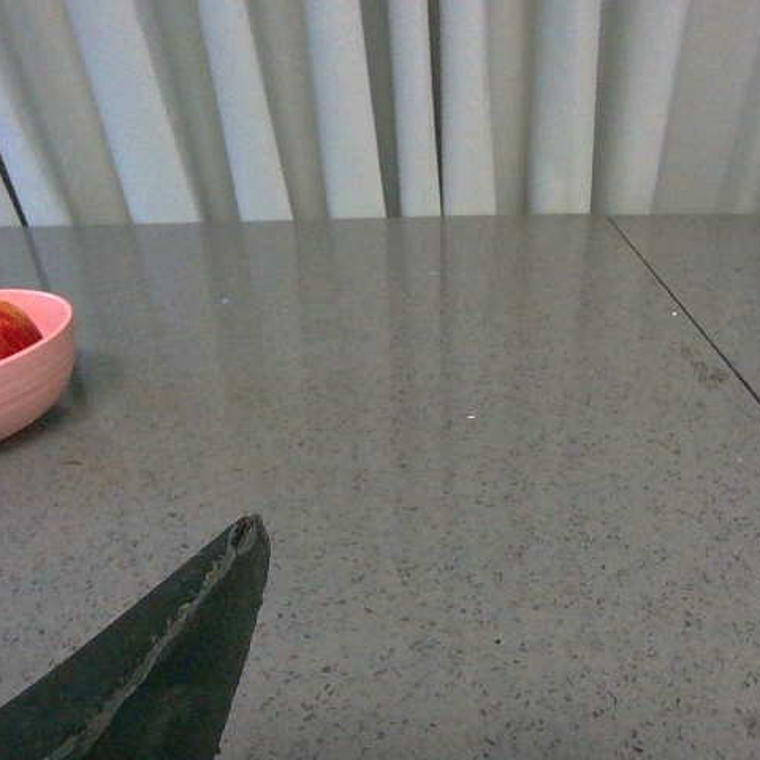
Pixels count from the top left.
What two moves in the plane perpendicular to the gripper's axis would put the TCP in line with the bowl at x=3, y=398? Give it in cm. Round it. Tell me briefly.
It's 22 cm to the left and 8 cm down.
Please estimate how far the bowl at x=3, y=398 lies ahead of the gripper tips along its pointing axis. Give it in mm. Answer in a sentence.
In the pointing direction, the distance still to close between the jaws and the bowl at x=3, y=398 is 180 mm.
